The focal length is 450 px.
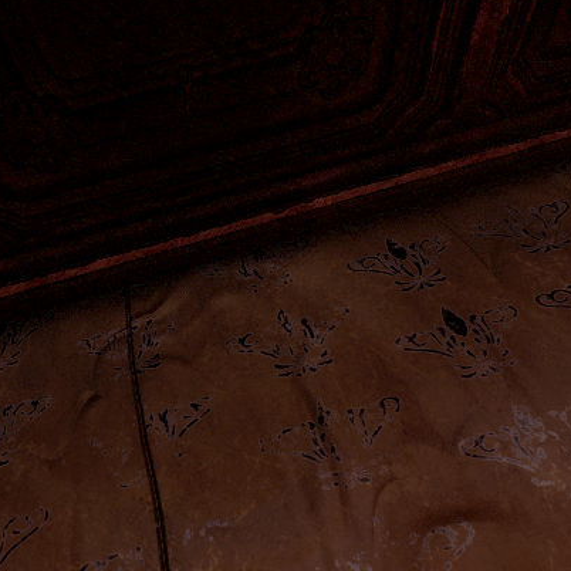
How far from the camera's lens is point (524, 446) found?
113 cm

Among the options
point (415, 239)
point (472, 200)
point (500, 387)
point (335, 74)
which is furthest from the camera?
point (472, 200)

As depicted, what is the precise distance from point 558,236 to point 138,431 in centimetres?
146

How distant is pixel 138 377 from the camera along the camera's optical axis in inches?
50.6

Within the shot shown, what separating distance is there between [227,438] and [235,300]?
478 mm

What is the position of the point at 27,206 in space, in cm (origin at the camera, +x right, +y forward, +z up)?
(-83, 143, 25)

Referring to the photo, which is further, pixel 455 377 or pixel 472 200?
pixel 472 200

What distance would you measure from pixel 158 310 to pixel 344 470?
77cm

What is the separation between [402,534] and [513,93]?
1589mm

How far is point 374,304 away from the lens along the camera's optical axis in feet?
4.74

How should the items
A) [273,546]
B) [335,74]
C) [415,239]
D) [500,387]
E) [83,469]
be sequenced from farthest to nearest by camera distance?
1. [415,239]
2. [335,74]
3. [500,387]
4. [83,469]
5. [273,546]

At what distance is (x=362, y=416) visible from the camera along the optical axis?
1191 millimetres

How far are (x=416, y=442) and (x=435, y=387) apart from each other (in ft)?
0.57

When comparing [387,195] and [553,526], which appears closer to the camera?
[553,526]

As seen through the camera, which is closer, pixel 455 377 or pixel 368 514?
pixel 368 514

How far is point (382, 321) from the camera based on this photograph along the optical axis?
1.40 m

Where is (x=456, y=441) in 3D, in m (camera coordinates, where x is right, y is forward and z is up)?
(0.42, 1.14, -0.39)

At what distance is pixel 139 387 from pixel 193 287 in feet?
1.31

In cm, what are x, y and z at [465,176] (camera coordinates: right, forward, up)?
(62, 175, 37)

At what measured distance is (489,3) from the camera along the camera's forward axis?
61.5 inches

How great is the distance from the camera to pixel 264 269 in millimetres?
1565

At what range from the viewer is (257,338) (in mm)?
1370

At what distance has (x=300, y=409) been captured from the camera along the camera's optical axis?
1.21 meters
